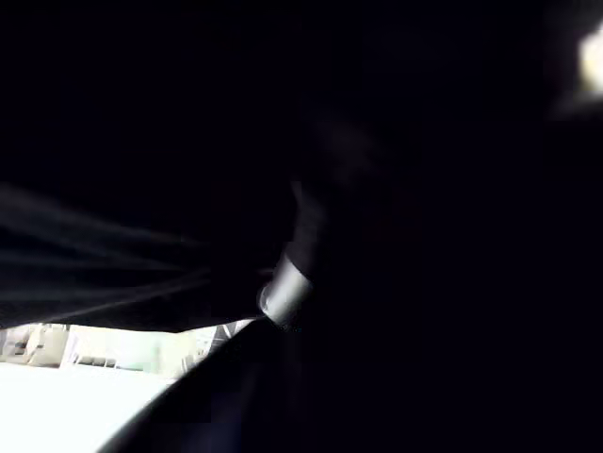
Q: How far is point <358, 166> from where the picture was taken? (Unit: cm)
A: 6.7
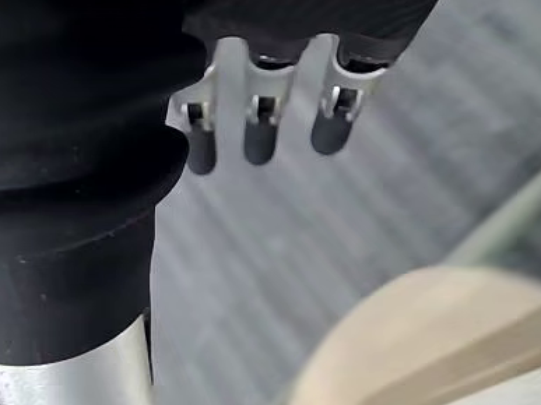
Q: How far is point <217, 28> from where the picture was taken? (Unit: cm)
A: 7.1
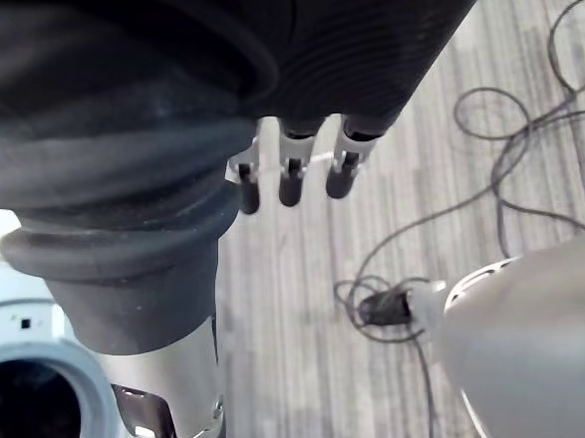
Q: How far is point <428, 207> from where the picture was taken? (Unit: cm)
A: 65.0
